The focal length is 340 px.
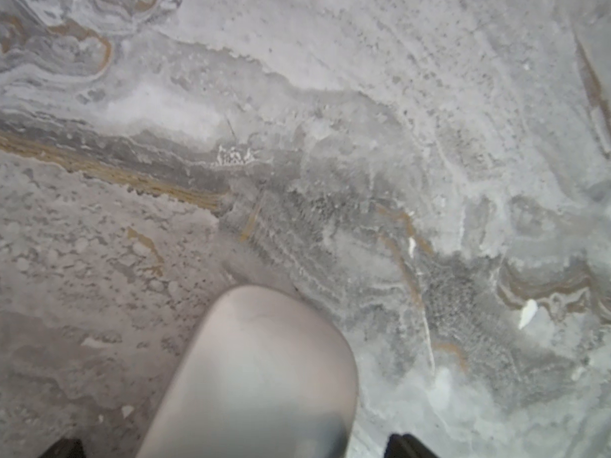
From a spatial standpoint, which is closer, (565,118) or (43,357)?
(43,357)

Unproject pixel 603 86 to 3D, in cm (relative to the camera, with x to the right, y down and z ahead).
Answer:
(12.4, -5.6, 18.2)

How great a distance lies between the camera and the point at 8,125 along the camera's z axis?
0.255 ft

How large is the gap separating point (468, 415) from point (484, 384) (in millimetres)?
13

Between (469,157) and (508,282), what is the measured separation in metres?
0.050

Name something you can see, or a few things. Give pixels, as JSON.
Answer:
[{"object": "silver mouse", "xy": [246, 393]}]

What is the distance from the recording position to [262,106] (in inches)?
4.36

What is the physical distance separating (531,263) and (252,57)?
0.135m

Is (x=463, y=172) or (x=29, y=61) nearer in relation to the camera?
(x=29, y=61)

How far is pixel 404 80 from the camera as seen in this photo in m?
0.136

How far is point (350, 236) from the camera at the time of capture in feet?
0.403

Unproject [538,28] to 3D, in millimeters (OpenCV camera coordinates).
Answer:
(90, -75, 166)

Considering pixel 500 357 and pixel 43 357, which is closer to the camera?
pixel 43 357

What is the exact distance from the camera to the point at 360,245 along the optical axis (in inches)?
4.90

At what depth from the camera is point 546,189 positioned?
16.5 centimetres

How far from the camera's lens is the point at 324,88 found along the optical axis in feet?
0.398

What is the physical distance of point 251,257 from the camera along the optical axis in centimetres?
10.6

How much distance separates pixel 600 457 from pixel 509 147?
0.136 meters
